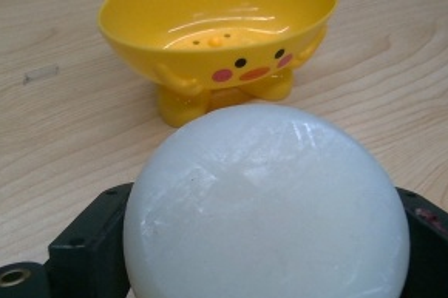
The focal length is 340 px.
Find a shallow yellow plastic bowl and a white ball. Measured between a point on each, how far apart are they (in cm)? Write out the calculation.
Shallow yellow plastic bowl: at (201, 39), depth ≈ 20.0 cm
White ball: at (266, 232), depth ≈ 6.6 cm
Difference in the image plane ≈ 9.9 cm
Depth difference = 20.0 − 6.6 = 13.4 cm
Total distance = √(difference in the image plane² + depth difference²) = √(9.9² + 13.4²) = 16.7 cm
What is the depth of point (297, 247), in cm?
6.5
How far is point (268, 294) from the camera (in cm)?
6.2
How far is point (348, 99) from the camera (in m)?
0.219
